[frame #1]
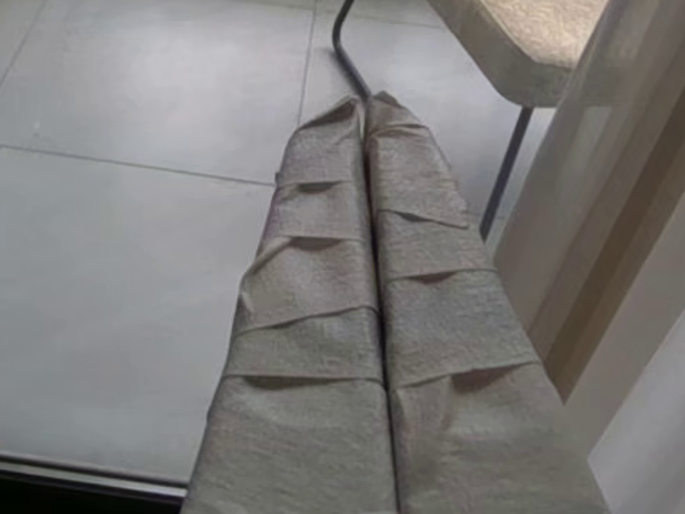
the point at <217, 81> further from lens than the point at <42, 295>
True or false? true
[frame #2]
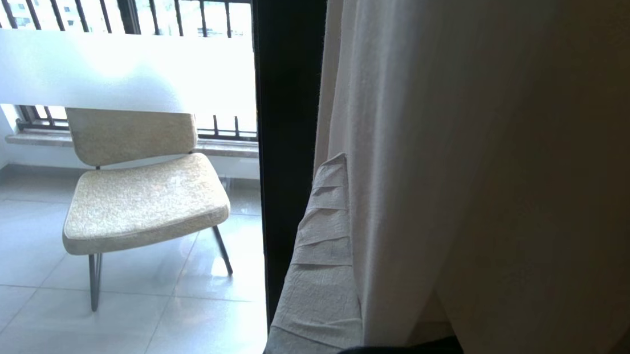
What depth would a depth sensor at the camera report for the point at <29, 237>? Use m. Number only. 1.77
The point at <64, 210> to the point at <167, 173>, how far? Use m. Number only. 0.74
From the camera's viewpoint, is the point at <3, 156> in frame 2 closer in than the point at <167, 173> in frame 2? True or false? false
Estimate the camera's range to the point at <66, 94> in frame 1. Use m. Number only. 1.65
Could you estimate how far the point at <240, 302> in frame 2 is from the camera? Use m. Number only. 1.52
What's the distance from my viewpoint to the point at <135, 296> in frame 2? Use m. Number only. 1.53
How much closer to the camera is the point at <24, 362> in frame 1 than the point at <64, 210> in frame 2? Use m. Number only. 0.61
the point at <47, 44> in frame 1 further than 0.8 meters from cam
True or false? true
